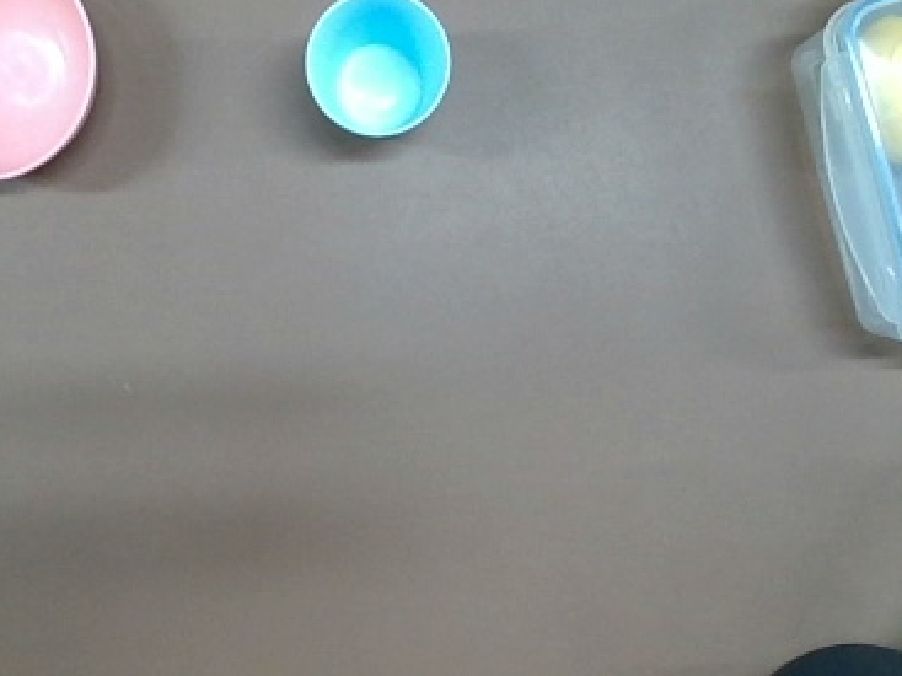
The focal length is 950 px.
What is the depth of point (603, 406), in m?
0.601
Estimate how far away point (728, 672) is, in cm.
62.4
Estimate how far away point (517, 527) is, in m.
0.611
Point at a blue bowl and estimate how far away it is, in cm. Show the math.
Location: (379, 60)
Endpoints: (305, 62), (448, 62)
Apparent size = 448 - 305 = 143 px
Actual size ~ 8.1 cm
Distance = focal length * actual size / apparent size = 950 * 8.1 / 143 = 53.8 cm
